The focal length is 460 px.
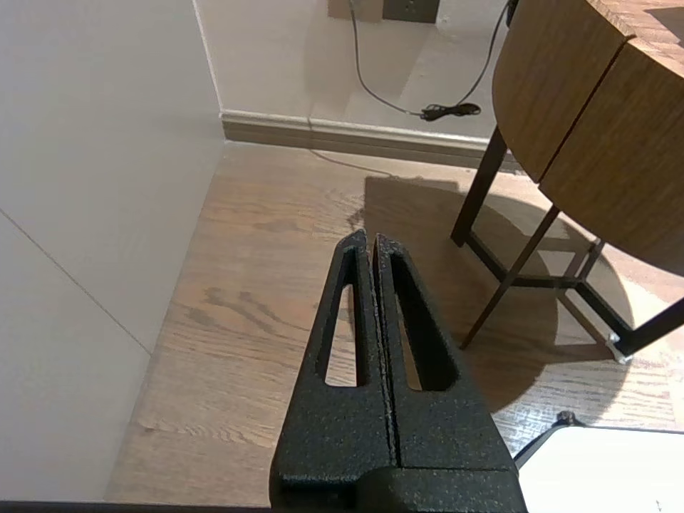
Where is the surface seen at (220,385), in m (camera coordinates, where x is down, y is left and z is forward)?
(0.245, 0.232, 0.873)

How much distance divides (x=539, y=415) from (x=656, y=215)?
22.87 inches

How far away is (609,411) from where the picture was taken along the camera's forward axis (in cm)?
86.1

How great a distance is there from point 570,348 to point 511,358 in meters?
0.122

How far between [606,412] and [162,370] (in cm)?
84.1

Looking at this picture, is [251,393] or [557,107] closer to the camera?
[557,107]

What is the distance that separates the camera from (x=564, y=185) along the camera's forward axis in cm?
45.1

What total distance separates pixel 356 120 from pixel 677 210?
83.6cm

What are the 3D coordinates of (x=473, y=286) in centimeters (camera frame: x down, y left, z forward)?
(6.3, -27.9, 100.0)

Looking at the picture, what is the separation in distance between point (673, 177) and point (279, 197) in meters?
0.865

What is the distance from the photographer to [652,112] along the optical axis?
349 mm

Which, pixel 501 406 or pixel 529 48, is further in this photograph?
pixel 501 406

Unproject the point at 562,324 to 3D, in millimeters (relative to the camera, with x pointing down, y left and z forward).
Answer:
(139, -450, 958)

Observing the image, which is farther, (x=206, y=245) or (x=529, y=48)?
(x=206, y=245)

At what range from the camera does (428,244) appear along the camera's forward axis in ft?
3.454

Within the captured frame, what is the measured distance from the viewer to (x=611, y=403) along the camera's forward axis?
86.9cm

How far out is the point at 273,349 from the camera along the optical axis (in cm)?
91.2

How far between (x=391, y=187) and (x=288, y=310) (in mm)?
406

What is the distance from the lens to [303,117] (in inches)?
44.86

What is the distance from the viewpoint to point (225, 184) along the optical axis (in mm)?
1142

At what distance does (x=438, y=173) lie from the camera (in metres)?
1.169
